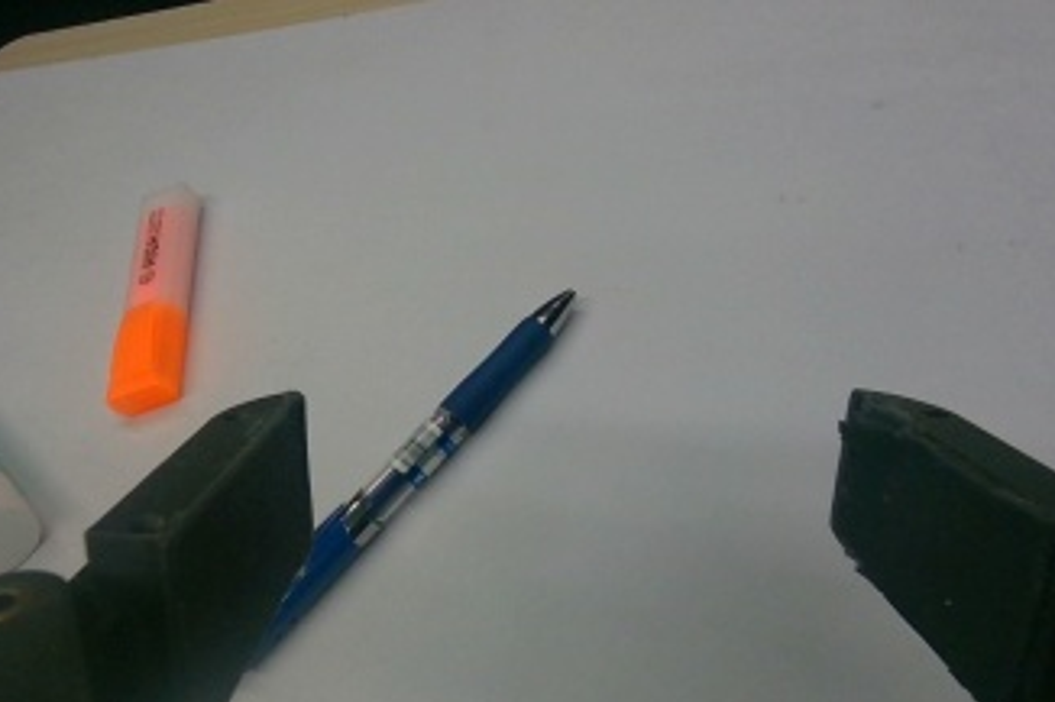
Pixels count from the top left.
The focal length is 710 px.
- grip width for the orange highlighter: 0.024 m
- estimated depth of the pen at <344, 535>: 0.185 m
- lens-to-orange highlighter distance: 0.253 m
